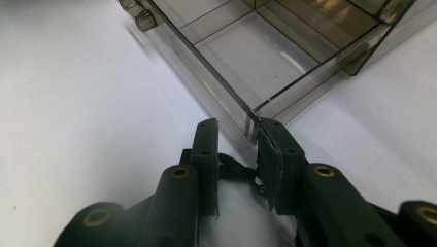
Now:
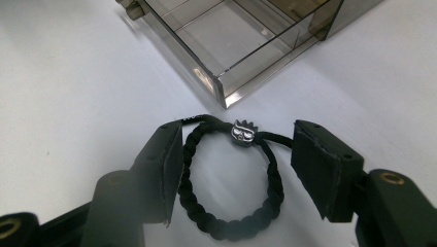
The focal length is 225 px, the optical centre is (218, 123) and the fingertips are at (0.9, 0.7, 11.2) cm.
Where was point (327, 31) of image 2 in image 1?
[360, 65]
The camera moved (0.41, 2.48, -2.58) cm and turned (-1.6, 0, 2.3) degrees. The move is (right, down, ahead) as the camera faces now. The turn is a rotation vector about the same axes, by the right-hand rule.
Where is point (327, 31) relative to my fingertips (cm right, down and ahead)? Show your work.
Same point in image 1: (360, 65)
Lens distortion: small
With the camera's turn undone = (360, 65) rotated by (1.6, 0, -2.3) degrees = (359, 53)
Parallax in x = 359 - 327 = 32 px
Pixels from centre = 359 - 218 = 141 px
Depth = (focal length * move right - pixels from centre * move ahead) / parallax = (225 * 0.41 - 141 * (-2.58)) / 32 = (92.25 - (-363.78)) / 32 = 456.03 / 32 = 14.3 cm
Right of the camera ~ 7.0 cm
Down from the camera ~ -5.9 cm
Offset = (right, down, depth) - fingertips = (7.0, -5.9, 14.3) - (0.9, 0.7, 11.2) = (6.1, -6.6, 3.1) cm
Between the fingers? no
